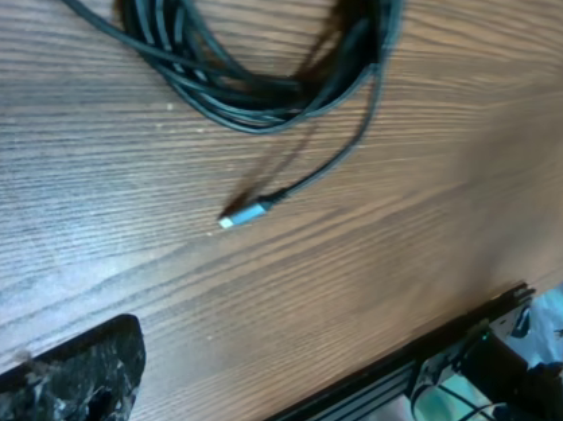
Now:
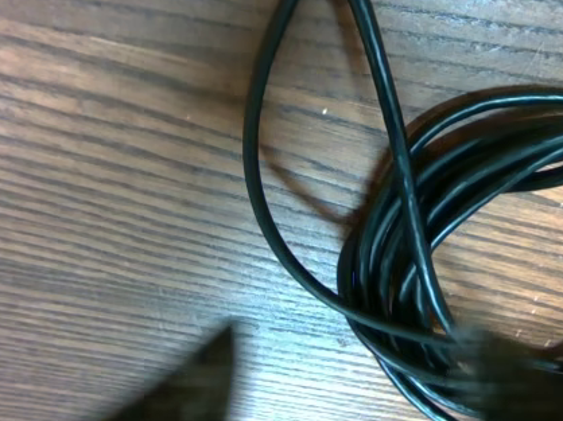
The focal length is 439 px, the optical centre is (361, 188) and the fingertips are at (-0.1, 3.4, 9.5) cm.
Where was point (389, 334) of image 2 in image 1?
[176, 63]
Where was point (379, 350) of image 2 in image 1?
[171, 73]
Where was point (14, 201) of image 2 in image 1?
out of view
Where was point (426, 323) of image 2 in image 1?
[202, 58]
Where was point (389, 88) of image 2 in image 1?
out of view
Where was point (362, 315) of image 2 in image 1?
[153, 48]
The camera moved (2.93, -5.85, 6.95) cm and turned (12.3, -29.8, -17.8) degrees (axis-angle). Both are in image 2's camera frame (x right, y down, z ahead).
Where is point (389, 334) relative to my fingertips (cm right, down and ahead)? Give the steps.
Same point in image 1: (176, 63)
Lens distortion: small
With the camera's turn undone = (176, 63) rotated by (-12.3, 29.8, 17.8) degrees = (442, 154)
Shift in y = 154 - 334 = -180 px
Pixels from centre = 154 - 188 = -34 px
Depth = (focal length * move down - pixels from centre * move ahead) / shift = (439 * (-5.85) - (-34) * 6.95) / (-180) = (-2568.15 - (-236.3)) / (-180) = -2331.85 / (-180) = 13.0 cm
Right of the camera = (x - centre x) * depth / focal length = (389 - 361) * 13.0 / 439 = 0.8 cm
Down from the camera = (y - centre y) * depth / focal length = (334 - 188) * 13.0 / 439 = 4.3 cm
Offset = (right, down, depth) - fingertips = (0.8, 4.3, 13.0) - (-0.1, 3.4, 9.5) = (0.9, 0.9, 3.5) cm
Would the fingertips close on that exact spot? no
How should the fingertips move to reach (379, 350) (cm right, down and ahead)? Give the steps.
Same point in image 1: (171, 73)
Lens distortion: small
With the camera's turn undone = (171, 73) rotated by (-12.3, 29.8, 17.8) degrees = (435, 161)
Shift in y = 161 - 350 = -189 px
Pixels from centre = 161 - 188 = -27 px
Depth = (focal length * move down - pixels from centre * move ahead) / shift = (439 * (-5.85) - (-27) * 6.95) / (-189) = (-2568.15 - (-187.65)) / (-189) = -2380.5 / (-189) = 12.6 cm
Right of the camera = (x - centre x) * depth / focal length = (379 - 361) * 12.6 / 439 = 0.5 cm
Down from the camera = (y - centre y) * depth / focal length = (350 - 188) * 12.6 / 439 = 4.6 cm
Offset = (right, down, depth) - fingertips = (0.5, 4.6, 12.6) - (-0.1, 3.4, 9.5) = (0.6, 1.2, 3.1) cm
Would the fingertips close on that exact spot? no
